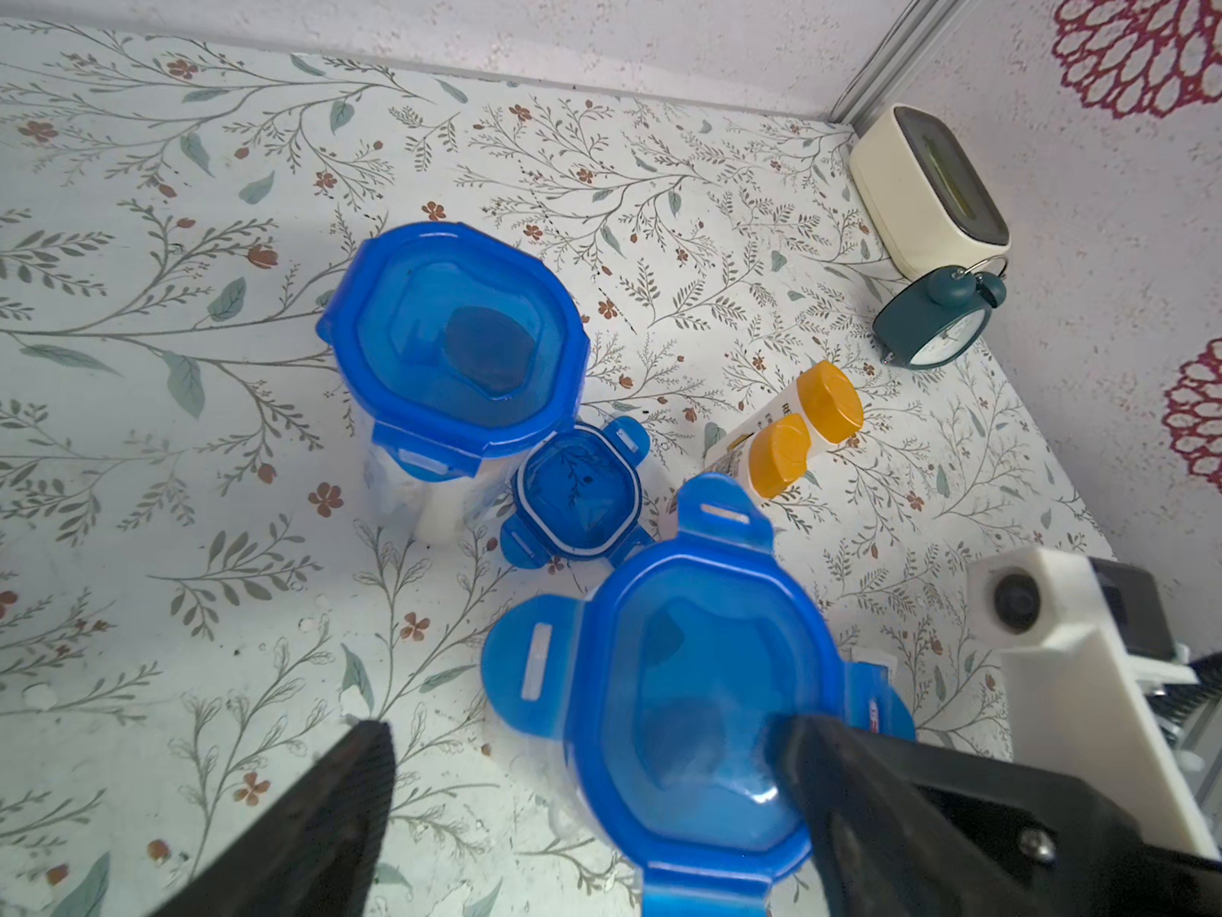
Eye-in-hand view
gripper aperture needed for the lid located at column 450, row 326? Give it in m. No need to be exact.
0.09 m
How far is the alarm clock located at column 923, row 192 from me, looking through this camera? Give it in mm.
558 mm
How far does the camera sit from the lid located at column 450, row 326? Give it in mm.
179 mm
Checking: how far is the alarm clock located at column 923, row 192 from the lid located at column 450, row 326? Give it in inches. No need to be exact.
23 in
